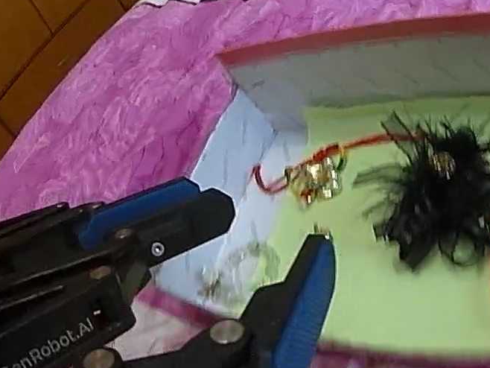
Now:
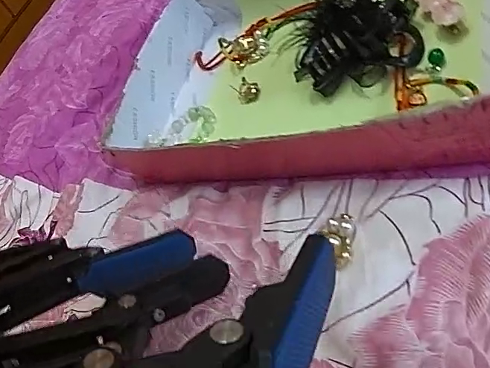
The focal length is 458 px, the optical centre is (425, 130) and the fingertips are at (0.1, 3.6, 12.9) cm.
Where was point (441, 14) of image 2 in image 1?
out of view
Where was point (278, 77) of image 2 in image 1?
[353, 225]
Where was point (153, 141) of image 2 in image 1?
[207, 274]
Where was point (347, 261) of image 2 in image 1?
out of view
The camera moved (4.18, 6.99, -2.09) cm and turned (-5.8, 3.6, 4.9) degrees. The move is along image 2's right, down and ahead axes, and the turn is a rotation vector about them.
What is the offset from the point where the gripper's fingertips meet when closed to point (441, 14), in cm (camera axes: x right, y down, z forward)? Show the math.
Match in image 1: out of view, so can't triangulate
Estimated depth ≈ 25.8 cm
Right of the camera ≈ 0.9 cm
Down from the camera ≈ -6.7 cm
From the fingertips = (right, down, depth) - fingertips = (0.9, -6.7, 25.8) - (0.1, 3.6, 12.9) = (0.8, -10.3, 12.9) cm
Between the fingers? no
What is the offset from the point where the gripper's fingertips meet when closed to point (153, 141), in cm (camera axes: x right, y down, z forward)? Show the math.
Match in image 1: (207, 274)
Lens distortion: too large to triangulate
Estimated depth ≈ 28.7 cm
Right of the camera ≈ -19.5 cm
Down from the camera ≈ 0.8 cm
From the fingertips = (right, down, depth) - fingertips = (-19.5, 0.8, 28.7) - (0.1, 3.6, 12.9) = (-19.6, -2.8, 15.8) cm
Between the fingers? no
